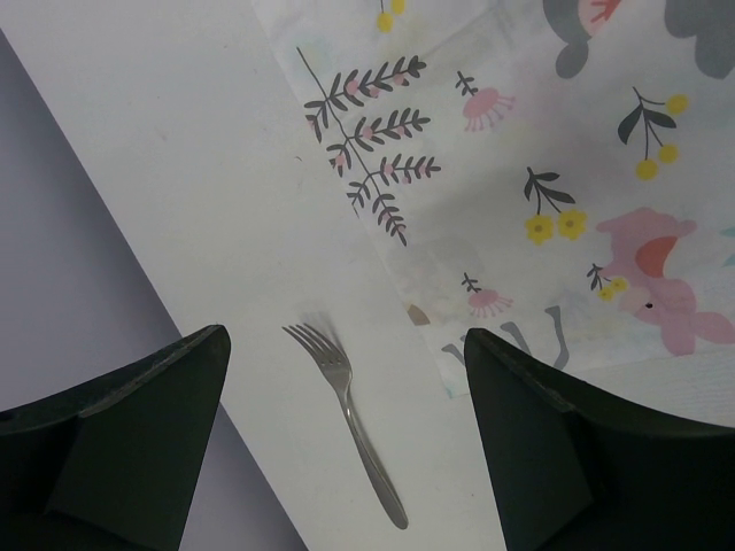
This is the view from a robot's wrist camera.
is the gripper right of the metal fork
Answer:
yes
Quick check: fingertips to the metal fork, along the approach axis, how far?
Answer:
3.1 in
